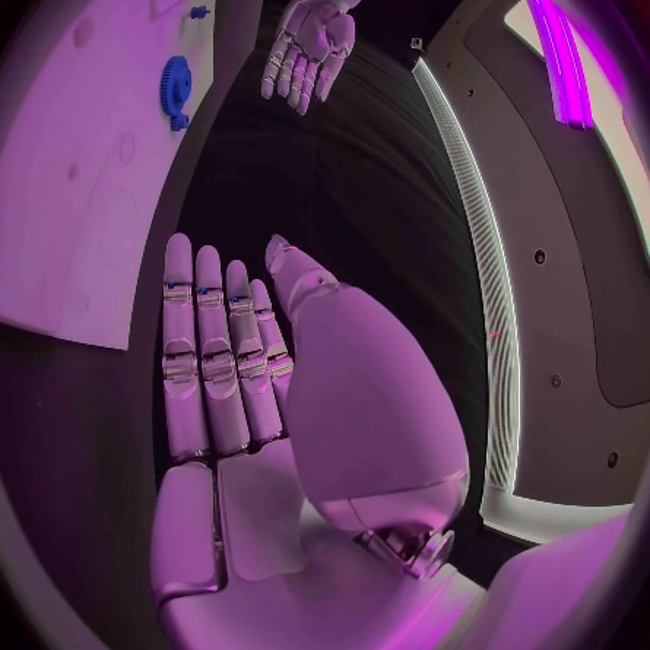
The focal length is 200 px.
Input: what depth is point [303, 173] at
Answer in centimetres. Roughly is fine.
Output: 77
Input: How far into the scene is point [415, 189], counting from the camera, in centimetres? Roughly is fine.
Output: 109
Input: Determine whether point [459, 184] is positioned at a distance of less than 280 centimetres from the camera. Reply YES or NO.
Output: YES.
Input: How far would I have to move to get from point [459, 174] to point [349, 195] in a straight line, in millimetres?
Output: 1538
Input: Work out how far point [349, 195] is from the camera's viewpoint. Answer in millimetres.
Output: 849
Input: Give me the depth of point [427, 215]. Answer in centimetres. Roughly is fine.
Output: 108
